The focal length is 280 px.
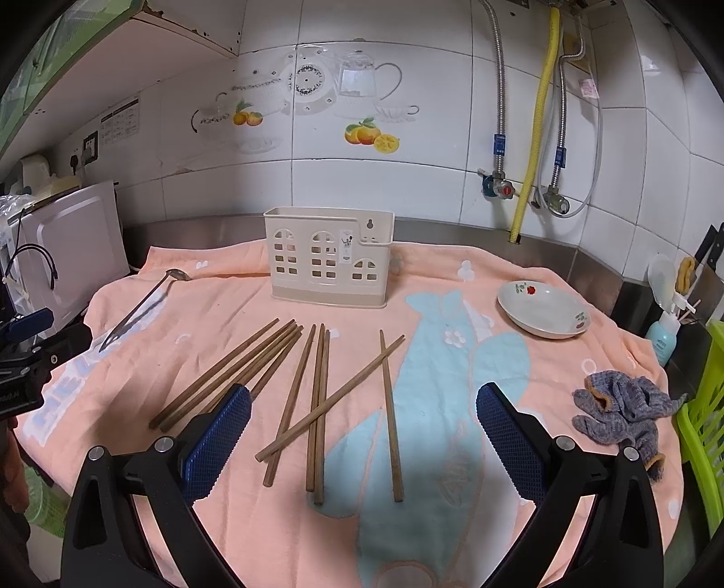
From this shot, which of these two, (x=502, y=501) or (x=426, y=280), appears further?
(x=426, y=280)

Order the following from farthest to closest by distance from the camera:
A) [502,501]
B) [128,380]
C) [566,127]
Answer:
[566,127]
[128,380]
[502,501]

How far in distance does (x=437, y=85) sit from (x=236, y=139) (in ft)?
1.303

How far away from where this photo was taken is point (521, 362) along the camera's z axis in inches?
13.03

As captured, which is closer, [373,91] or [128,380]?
[128,380]

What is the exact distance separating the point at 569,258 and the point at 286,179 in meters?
0.635

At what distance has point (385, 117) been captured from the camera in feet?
1.365

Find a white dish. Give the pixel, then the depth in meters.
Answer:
[543, 310], 0.438 meters

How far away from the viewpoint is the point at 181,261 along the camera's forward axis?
53.0cm

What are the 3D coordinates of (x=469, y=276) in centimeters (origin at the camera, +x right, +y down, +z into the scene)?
(21.6, -6.2, 52.5)

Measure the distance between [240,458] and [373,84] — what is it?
1.901ft

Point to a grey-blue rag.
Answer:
(624, 407)

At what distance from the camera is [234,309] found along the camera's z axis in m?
0.413

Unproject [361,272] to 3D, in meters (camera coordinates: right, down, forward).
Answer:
(0.001, -0.053, 0.412)

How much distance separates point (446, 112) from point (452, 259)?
11.31 inches

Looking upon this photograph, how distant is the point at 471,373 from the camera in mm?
318

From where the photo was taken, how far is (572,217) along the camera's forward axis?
18.60 inches

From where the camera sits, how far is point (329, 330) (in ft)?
1.248

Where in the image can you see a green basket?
(706,429)

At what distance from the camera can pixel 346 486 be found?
19.5 cm
